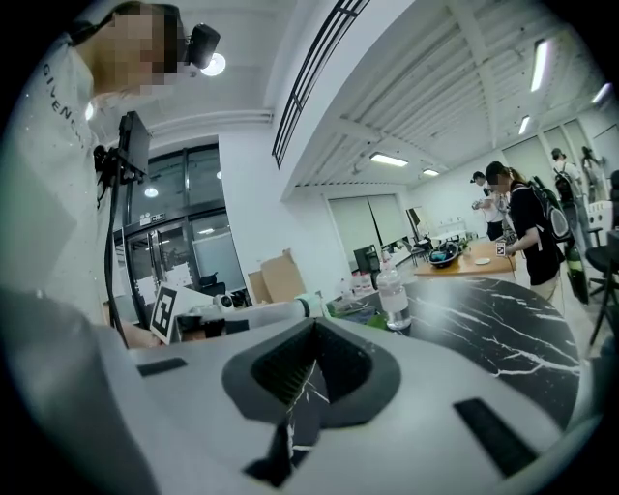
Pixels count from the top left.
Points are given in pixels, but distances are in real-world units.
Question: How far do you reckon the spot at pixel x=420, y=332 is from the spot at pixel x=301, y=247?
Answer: 2.983m

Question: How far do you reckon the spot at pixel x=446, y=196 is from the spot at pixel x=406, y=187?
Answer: 1.607m

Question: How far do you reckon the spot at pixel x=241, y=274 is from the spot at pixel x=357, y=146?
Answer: 3.412m

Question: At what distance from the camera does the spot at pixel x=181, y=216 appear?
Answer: 2.545m

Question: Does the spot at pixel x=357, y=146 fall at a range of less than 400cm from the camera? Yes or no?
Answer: yes

